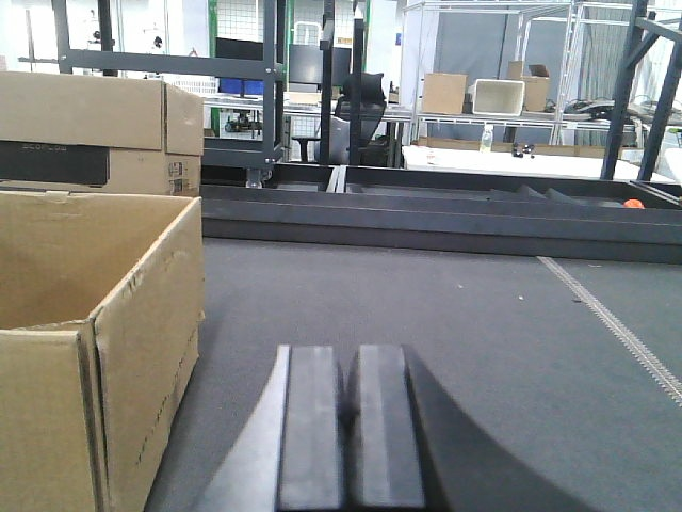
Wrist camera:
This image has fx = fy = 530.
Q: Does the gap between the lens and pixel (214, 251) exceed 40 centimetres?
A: yep
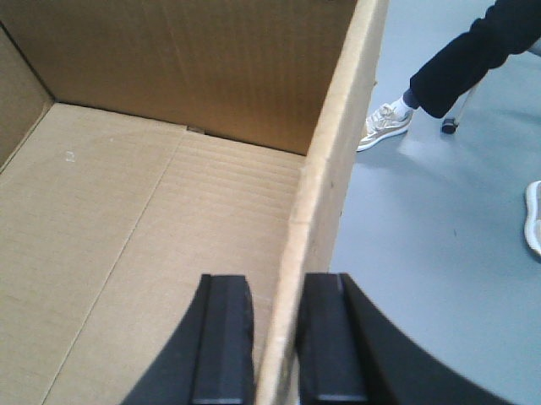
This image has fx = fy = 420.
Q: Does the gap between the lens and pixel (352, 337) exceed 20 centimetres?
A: nope
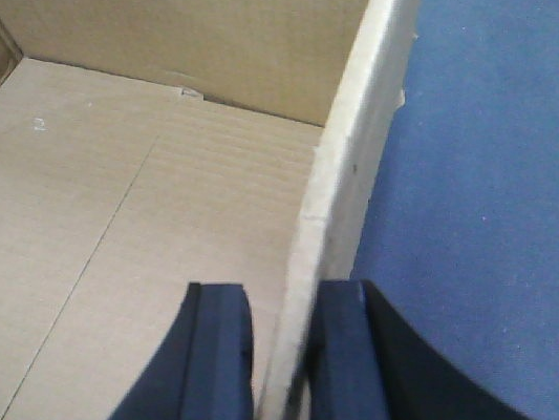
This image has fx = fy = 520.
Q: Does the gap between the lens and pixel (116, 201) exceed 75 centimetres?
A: nope
